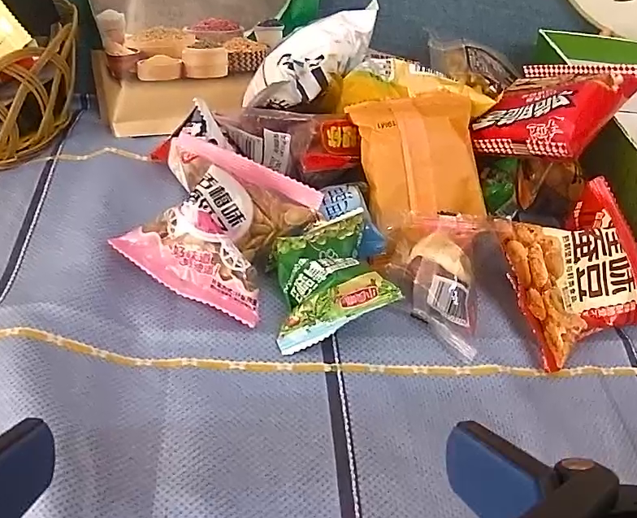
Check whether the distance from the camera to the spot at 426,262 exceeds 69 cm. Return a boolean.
False
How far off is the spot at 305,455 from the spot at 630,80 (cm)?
27.5 cm
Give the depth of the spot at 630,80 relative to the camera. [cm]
31.2 cm
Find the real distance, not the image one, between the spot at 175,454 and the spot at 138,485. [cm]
1.9 cm
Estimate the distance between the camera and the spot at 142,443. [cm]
21.9 cm
